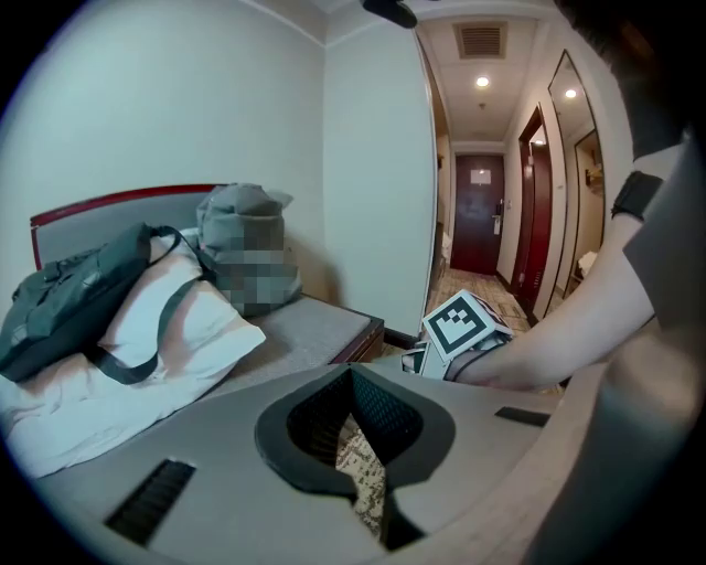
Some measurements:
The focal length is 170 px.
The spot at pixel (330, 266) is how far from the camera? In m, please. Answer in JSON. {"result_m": 1.140}
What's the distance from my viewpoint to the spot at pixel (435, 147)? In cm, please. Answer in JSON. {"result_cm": 60.8}
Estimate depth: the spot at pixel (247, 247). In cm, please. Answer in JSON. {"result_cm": 38.8}
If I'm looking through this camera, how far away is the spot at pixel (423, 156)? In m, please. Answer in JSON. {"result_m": 0.647}
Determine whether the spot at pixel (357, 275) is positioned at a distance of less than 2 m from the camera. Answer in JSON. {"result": true}
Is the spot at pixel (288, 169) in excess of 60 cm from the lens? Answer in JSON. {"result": true}
